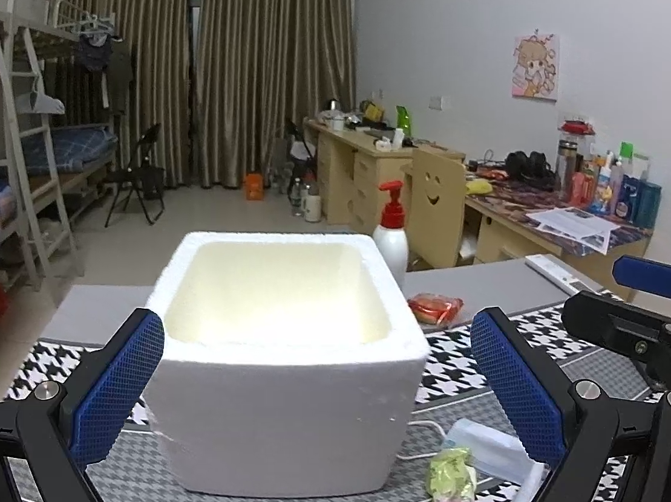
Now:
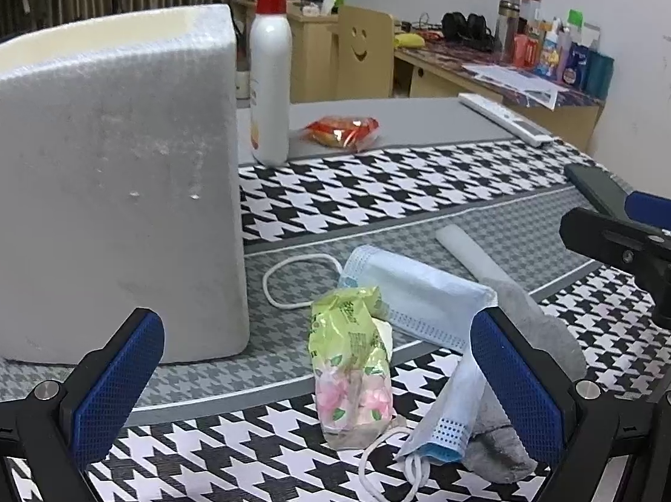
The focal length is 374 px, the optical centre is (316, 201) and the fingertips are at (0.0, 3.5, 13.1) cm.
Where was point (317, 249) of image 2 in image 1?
[424, 416]
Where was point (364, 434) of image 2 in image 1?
out of view
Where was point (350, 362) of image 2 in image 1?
[454, 494]
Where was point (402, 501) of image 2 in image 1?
out of view
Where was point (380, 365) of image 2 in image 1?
[469, 494]
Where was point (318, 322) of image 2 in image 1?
[436, 471]
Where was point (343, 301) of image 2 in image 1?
[452, 459]
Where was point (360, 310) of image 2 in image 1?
[460, 463]
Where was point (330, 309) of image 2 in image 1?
[444, 464]
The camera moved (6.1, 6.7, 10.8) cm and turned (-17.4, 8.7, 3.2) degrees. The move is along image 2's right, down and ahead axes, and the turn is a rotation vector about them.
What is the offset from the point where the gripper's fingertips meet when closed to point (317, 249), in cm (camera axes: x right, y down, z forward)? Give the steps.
Match in image 1: (424, 416)
Lens distortion: too large to triangulate
Depth by eye ~ 26.7 cm
Right of the camera = (x - centre x) * depth / focal length = (317 - 316) * 26.7 / 374 = 0.1 cm
Down from the camera = (y - centre y) * depth / focal length = (249 - 201) * 26.7 / 374 = 3.4 cm
Offset = (right, down, depth) - fingertips = (0.1, 3.4, 26.7) - (0.0, 3.5, 13.1) = (0.1, -0.1, 13.6) cm
Would closing now pinch that exact spot? no
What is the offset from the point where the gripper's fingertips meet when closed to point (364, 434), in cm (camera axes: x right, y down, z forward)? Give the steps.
Match in image 1: out of view, so can't triangulate
Depth by eye ~ 14.3 cm
Right of the camera ~ 2.1 cm
Down from the camera ~ 10.4 cm
Offset = (right, down, depth) - fingertips = (2.1, 10.4, 14.3) - (0.0, 3.5, 13.1) = (2.1, 6.9, 1.2) cm
Would closing now pinch that exact spot? no
